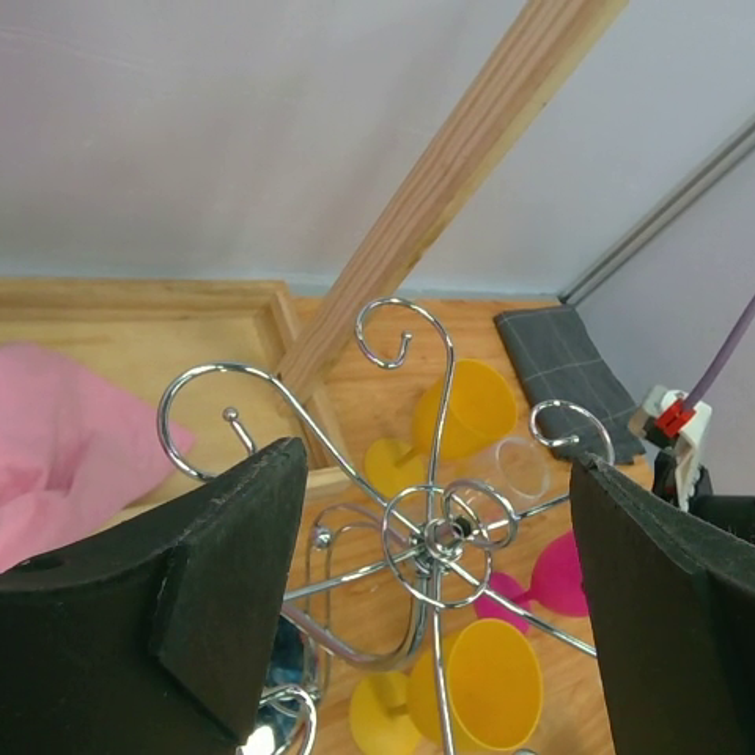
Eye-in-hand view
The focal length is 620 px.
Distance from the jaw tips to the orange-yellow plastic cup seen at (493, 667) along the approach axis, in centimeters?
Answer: 5.2 cm
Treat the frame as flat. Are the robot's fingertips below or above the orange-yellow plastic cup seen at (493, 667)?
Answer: above
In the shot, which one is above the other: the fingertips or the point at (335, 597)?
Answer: the fingertips
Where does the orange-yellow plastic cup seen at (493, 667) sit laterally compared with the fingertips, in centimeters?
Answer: 4.2 cm right
